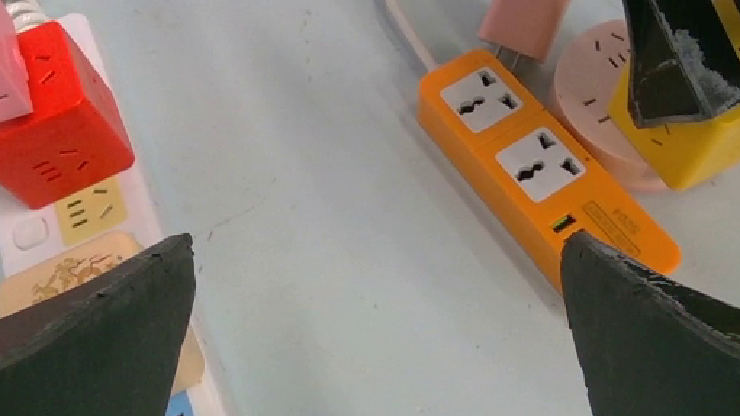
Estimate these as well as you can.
[request] With x increasing toward the image's left edge, which of the orange strip at (540,164) or the red cube adapter at (47,121) has the larger x?
[reply] The red cube adapter
[request] Going straight to the pink charger at (525,12) from the red cube adapter at (47,121), does the wrist move toward the image's left or right side?
[reply] Right
[request] Turn this picture upside down. Is the white strip at (90,215) then on the right or left of the orange strip at (540,164)?
[reply] Right
[request] Seen from the wrist camera, if a straight sideways move brings the gripper against the pink charger at (525,12), which side of the pink charger at (525,12), right or left, stays untouched?
[reply] Right
